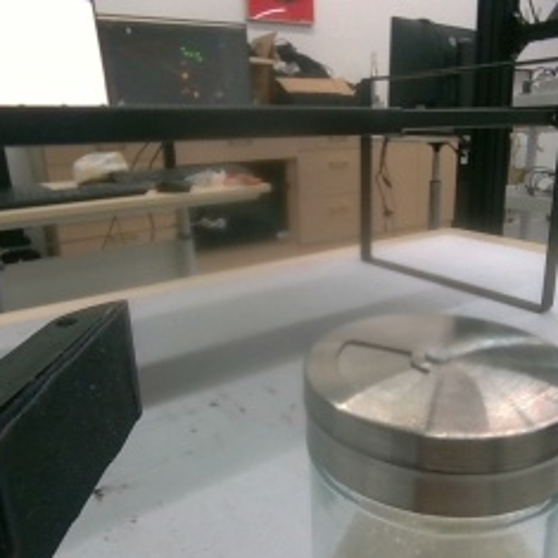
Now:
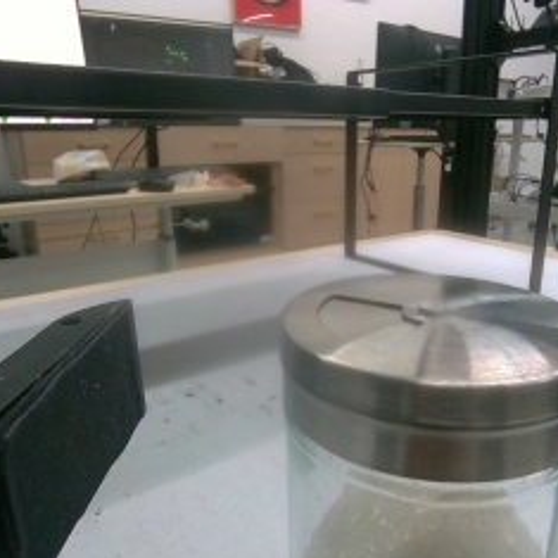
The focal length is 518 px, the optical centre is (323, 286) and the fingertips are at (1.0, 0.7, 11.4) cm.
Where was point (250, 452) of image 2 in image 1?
[273, 461]
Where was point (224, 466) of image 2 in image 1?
[249, 475]
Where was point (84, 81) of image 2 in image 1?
[101, 119]
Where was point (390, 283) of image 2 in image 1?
[401, 327]
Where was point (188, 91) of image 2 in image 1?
[204, 122]
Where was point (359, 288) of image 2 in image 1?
[372, 332]
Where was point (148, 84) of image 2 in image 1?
[164, 117]
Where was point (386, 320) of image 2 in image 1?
[396, 367]
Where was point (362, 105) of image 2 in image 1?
[374, 123]
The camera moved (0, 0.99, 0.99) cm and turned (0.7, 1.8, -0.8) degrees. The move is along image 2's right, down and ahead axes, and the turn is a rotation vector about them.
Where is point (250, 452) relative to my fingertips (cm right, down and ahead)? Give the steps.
In image 1: (273, 461)
Lens distortion: small
Without the rotation = (273, 461) rotated by (-0.7, -1.8, 0.8) degrees = (254, 468)
Parallax in y = 468 - 452 = 16 px
Pixels from centre = 468 - 286 = 182 px
Depth = (focal length × move down - pixels from centre × move ahead) / parallax = (518 × 0.99 - 182 × 0.99) / 16 = (512.82 - 180.18) / 16 = 332.64 / 16 = 20.8 cm
Right of the camera = (x - centre x) × depth / focal length = (250 - 323) × 20.8 / 518 = -2.9 cm
Down from the camera = (y - centre y) × depth / focal length = (452 - 286) × 20.8 / 518 = 6.7 cm
From the fingertips = (right, down, depth) - fingertips = (-2.9, 6.7, 20.8) - (1.0, 0.7, 11.4) = (-3.9, 6.0, 9.4) cm
Between the fingers? no
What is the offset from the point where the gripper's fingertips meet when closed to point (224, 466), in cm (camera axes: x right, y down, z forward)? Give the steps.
In image 1: (249, 475)
Lens distortion: small
Without the rotation = (249, 475) rotated by (-0.7, -1.8, 0.8) degrees = (229, 482)
Parallax in y = 482 - 466 = 16 px
Pixels from centre = 482 - 286 = 196 px
Depth = (focal length × move down - pixels from centre × move ahead) / parallax = (518 × 0.99 - 196 × 0.99) / 16 = (512.82 - 194.04) / 16 = 318.78 / 16 = 19.9 cm
Right of the camera = (x - centre x) × depth / focal length = (224 - 323) × 19.9 / 518 = -3.8 cm
Down from the camera = (y - centre y) × depth / focal length = (466 - 286) × 19.9 / 518 = 6.9 cm
From the fingertips = (right, down, depth) - fingertips = (-3.8, 6.9, 19.9) - (1.0, 0.7, 11.4) = (-4.8, 6.2, 8.5) cm
Between the fingers? no
